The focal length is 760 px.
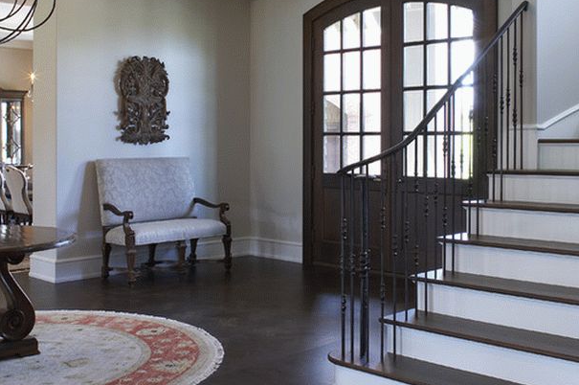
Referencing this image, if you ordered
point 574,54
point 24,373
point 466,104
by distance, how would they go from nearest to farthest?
point 24,373 → point 574,54 → point 466,104

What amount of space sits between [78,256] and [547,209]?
4.45 metres

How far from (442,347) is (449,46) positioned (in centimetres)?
345

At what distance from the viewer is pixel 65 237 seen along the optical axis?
4.30m

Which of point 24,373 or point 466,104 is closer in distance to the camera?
point 24,373

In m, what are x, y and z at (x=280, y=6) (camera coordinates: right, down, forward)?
(-0.09, -1.94, 7.86)

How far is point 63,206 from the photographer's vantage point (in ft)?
22.6

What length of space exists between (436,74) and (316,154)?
1.67 m

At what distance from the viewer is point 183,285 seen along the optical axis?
655 centimetres

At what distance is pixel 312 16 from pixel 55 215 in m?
3.07

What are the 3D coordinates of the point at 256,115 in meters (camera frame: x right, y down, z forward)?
(-0.35, -0.83, 8.23)

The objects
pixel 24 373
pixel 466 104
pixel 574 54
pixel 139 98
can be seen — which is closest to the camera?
pixel 24 373

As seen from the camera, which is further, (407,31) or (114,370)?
(407,31)

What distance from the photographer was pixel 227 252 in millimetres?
7212

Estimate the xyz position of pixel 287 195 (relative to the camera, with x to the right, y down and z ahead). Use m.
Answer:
(-0.02, 0.03, 7.93)

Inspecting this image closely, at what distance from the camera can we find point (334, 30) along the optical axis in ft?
24.2

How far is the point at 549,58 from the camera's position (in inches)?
189

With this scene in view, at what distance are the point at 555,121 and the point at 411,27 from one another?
216cm

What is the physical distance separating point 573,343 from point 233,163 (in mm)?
5277

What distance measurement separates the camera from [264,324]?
5201mm

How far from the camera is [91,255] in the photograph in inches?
279

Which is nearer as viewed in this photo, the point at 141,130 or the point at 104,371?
the point at 104,371

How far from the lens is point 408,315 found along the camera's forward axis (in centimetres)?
391
